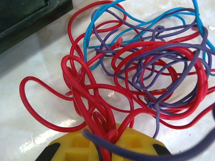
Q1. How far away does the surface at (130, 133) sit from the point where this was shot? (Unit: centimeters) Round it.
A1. 7 centimeters or so.

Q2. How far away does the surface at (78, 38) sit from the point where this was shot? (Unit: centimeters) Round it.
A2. 11 centimeters or so.

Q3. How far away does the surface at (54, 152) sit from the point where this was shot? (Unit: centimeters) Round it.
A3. 6 centimeters or so.

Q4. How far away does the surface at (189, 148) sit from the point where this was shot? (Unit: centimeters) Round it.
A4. 11 centimeters or so.

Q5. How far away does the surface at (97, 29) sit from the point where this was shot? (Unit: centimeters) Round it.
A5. 12 centimeters or so.

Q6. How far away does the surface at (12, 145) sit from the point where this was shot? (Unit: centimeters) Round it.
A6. 9 centimeters or so.

